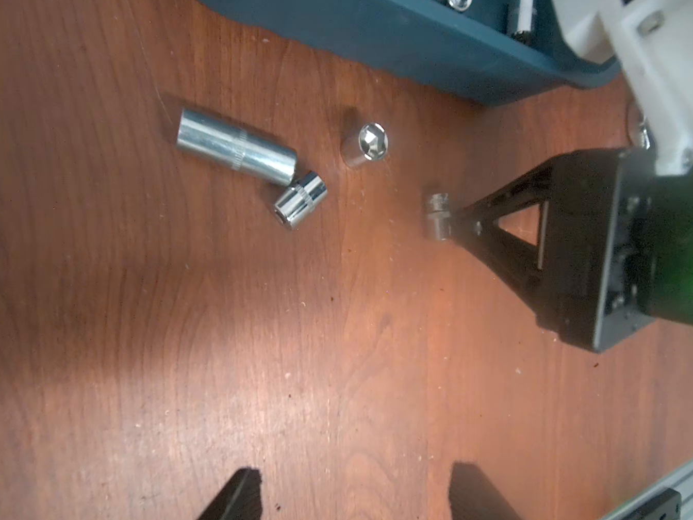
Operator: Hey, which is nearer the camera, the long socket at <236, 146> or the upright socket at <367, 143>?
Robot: The long socket.
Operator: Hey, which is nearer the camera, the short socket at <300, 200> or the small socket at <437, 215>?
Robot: The short socket.
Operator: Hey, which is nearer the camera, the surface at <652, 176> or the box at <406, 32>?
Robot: The surface at <652, 176>.
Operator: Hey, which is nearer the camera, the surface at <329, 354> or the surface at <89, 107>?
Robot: The surface at <89, 107>.
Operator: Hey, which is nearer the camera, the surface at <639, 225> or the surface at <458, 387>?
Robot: The surface at <639, 225>.
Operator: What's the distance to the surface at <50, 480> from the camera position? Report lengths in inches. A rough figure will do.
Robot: 5 inches.
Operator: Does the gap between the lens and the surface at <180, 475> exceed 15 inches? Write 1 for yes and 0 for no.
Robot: 0
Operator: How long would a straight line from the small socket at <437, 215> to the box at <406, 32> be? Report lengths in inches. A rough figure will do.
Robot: 4 inches.
